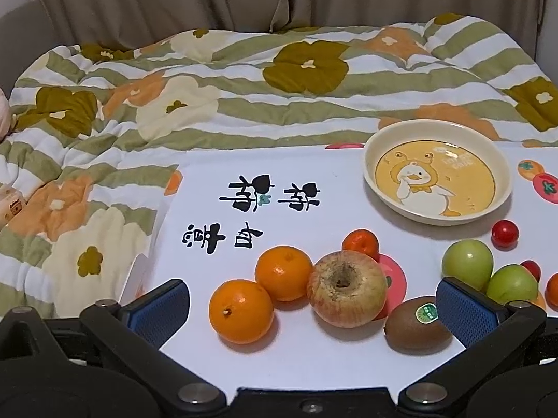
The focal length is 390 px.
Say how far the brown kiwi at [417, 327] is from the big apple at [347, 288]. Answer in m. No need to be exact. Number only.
0.07
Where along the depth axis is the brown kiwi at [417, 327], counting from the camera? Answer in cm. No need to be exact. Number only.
31
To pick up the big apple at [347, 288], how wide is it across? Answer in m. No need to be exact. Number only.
0.07
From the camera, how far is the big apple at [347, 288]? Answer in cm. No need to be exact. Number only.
33
